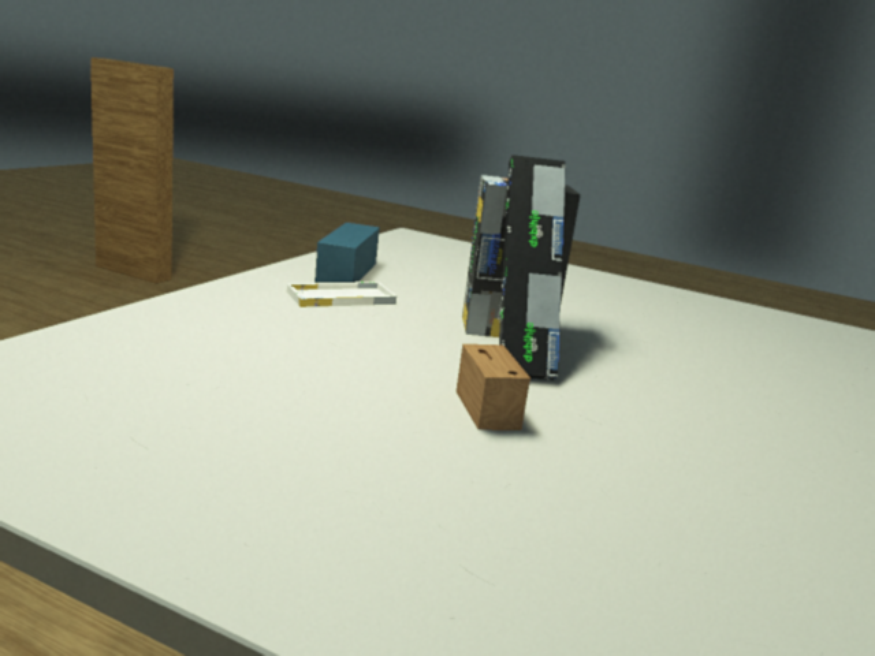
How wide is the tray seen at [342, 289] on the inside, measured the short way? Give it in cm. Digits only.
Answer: 5.4
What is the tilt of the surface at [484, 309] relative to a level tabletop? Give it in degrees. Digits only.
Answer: 90
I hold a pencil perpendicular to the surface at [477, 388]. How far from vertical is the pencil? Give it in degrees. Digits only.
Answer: 89
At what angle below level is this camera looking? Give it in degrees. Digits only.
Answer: 19
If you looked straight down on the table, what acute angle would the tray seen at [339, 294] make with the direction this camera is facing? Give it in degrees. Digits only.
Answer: 62
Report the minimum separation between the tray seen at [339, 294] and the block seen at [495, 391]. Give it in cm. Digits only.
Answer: 26.1
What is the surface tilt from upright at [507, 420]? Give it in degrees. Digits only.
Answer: 0
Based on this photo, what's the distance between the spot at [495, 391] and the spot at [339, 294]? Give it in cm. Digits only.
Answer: 37.7
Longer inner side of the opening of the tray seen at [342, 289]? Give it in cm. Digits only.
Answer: 11.8
